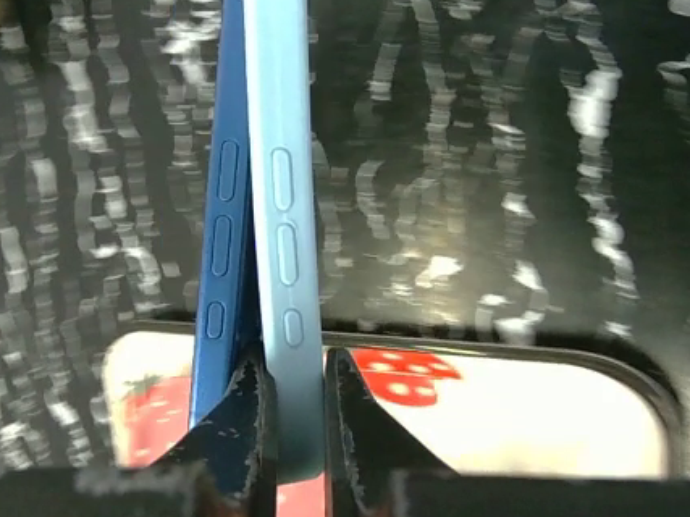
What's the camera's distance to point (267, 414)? 10.1 cm
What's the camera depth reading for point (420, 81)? 31.2 cm
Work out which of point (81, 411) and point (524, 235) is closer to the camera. Point (524, 235)
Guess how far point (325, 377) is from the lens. 12.2 cm
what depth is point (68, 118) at 43.2 cm
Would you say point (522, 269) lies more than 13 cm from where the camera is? Yes
